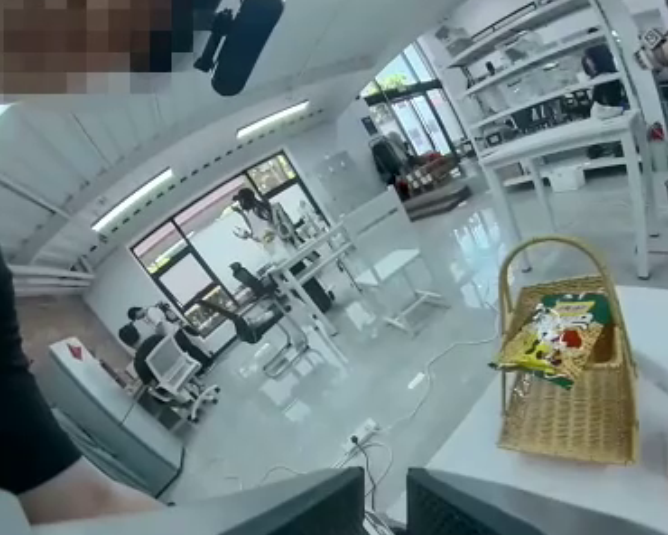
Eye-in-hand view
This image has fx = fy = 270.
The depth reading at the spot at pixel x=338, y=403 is one hundred forty-nine centimetres.
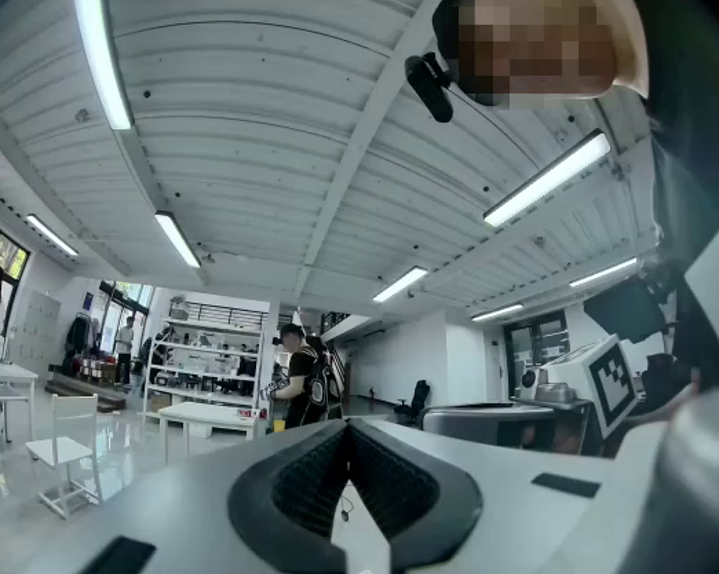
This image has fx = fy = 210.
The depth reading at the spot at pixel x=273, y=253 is two hundred ninety-eight centimetres.
